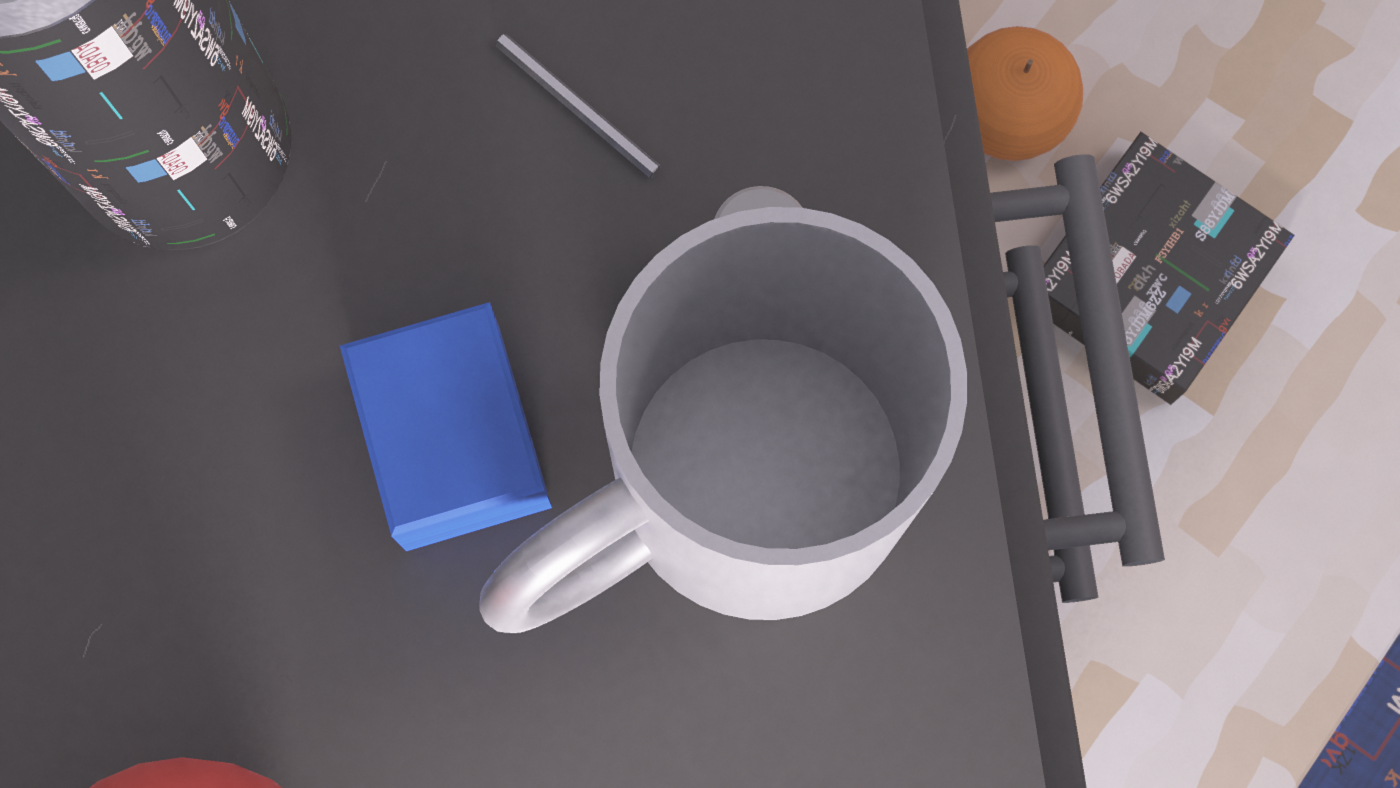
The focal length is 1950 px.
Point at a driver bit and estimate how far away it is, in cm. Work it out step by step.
Pixel: (578, 105)
Edges: (498, 38), (656, 173)
Size in pixels = sqrt((656 - 498)**2 + (173 - 38)**2) = 208 px
Physical size ~ 5.1 cm
Distance from the camera = focal length * physical size / size in pixels = 1950 * 5.1 / 208 = 47.8 cm
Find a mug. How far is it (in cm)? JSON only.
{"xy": [756, 424], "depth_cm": 44.9}
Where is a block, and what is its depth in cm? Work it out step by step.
Pixel: (445, 427)
Edges: (414, 324), (474, 530)
Size in pixels = sqrt((474 - 414)**2 + (530 - 324)**2) = 215 px
Physical size ~ 4.8 cm
Distance from the camera = focal length * physical size / size in pixels = 1950 * 4.8 / 215 = 43.5 cm
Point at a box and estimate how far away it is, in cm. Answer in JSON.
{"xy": [1172, 264], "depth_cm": 86.9}
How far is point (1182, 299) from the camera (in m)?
0.866
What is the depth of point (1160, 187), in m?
0.877
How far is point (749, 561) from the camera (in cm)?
35.2
